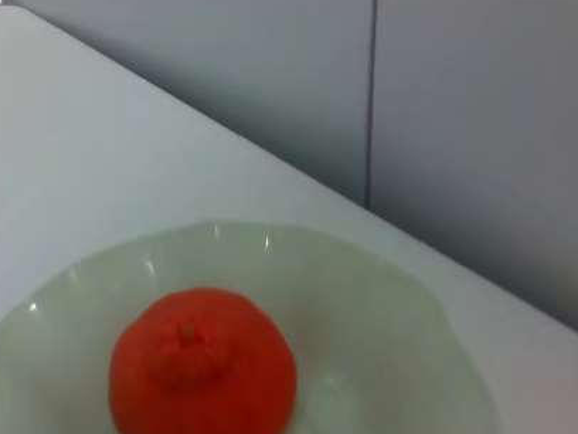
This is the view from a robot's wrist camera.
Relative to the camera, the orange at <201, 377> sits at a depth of 339 mm.
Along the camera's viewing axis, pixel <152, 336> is 347 mm out.
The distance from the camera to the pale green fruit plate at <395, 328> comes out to 414 mm.
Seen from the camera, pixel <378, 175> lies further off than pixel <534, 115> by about 105 mm.
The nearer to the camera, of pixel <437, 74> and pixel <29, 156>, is pixel <437, 74>.
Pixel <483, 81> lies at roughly 418 mm from the camera.
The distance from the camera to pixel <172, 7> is 578 mm.
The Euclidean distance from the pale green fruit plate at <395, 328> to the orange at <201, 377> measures 115 mm.
